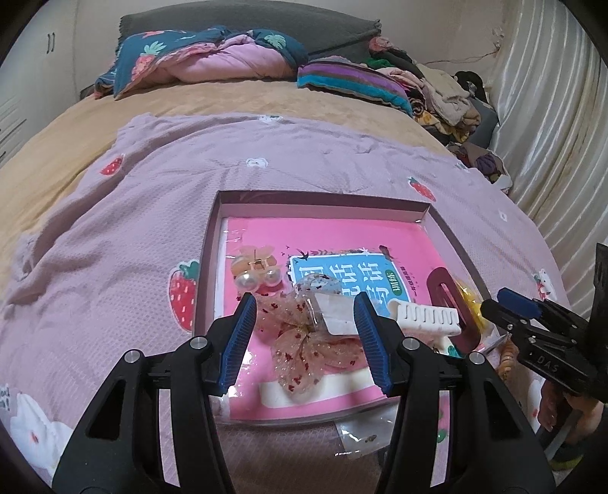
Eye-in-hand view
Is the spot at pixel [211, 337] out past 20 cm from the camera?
nope

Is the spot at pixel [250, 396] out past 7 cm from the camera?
yep

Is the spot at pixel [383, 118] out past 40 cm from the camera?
yep

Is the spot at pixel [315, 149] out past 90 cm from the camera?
nope

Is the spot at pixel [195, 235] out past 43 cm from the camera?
nope

